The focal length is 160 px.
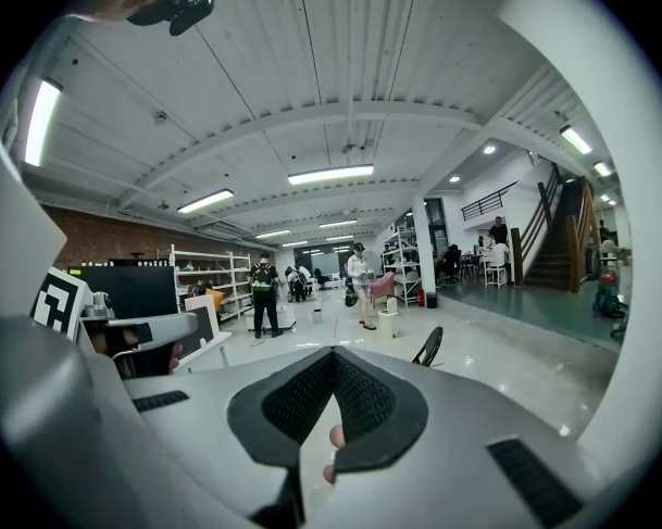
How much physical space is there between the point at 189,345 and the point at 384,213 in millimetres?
5420

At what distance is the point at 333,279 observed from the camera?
563.0cm

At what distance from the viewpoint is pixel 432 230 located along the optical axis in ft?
18.778

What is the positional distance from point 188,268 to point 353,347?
3870 millimetres

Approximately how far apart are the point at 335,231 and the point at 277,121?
13.455 ft

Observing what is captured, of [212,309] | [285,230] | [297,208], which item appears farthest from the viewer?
[285,230]

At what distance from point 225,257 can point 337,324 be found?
3586 mm

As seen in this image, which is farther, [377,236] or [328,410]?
[377,236]

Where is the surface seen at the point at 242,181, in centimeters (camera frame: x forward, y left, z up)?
(258.7, 158.4, 148.8)

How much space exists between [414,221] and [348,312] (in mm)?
2837

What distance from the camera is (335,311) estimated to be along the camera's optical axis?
4.256 m

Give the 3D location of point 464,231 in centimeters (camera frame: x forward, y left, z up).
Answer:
(521.6, -514.2, 128.1)

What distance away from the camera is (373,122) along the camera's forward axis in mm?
1615

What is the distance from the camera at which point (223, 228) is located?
4066 millimetres

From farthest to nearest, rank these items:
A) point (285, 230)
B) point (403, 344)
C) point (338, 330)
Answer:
point (285, 230) > point (338, 330) > point (403, 344)

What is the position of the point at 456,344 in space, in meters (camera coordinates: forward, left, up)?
(1.677, -1.613, -1.039)

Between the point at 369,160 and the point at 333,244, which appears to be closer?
the point at 369,160

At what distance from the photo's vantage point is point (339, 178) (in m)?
3.035

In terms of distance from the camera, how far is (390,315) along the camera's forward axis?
7.349 feet

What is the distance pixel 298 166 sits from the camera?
2.465m

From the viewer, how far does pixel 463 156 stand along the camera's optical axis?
72.05 inches

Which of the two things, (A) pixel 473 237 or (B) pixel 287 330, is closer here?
(B) pixel 287 330

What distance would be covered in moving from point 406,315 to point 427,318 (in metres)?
0.482
